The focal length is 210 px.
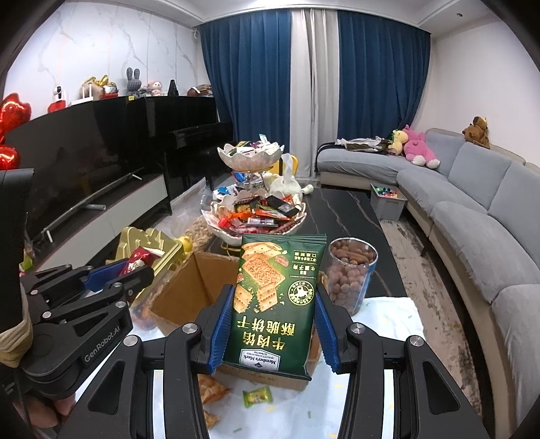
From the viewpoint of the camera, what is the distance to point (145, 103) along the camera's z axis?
127.1cm

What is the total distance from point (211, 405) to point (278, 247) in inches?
12.50

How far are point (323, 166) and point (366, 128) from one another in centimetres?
106.6

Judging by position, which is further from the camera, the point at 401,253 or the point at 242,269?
the point at 401,253

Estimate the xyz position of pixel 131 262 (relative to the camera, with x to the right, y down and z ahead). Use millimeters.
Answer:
(-127, 27, 153)

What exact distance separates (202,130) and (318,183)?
1.33 meters

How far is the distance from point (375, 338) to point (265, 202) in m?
0.57

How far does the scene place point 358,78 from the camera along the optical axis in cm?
184.5

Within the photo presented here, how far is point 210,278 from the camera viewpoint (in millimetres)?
378

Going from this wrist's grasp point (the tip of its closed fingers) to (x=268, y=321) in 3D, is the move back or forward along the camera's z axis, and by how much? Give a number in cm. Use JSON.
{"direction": "back", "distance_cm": 2.8}

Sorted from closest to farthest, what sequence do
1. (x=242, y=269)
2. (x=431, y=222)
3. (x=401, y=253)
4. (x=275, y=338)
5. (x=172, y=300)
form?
(x=275, y=338), (x=242, y=269), (x=172, y=300), (x=431, y=222), (x=401, y=253)

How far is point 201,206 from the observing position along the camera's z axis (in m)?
0.64

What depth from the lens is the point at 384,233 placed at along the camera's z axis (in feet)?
4.63

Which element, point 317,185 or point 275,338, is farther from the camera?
point 317,185

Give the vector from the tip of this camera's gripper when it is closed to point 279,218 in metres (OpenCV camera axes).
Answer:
(0.016, -0.070, 0.392)

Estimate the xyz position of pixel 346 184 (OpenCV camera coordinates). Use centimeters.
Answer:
(66.8, -43.9, 179.5)

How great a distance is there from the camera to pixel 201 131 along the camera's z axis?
1.79m

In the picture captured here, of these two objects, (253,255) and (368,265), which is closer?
(253,255)

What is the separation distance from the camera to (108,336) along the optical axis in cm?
7.2

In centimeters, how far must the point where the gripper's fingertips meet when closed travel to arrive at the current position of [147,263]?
11.7

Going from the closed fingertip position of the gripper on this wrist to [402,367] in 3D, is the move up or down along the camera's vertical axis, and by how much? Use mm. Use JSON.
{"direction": "down", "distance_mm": 19}

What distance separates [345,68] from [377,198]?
172.4 centimetres

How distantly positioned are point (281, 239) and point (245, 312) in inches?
1.91

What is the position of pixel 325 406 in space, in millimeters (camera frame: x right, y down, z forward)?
(84, 282, 241)

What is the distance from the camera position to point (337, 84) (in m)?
1.97

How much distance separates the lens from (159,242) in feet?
1.37

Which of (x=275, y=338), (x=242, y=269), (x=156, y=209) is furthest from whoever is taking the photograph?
(x=156, y=209)
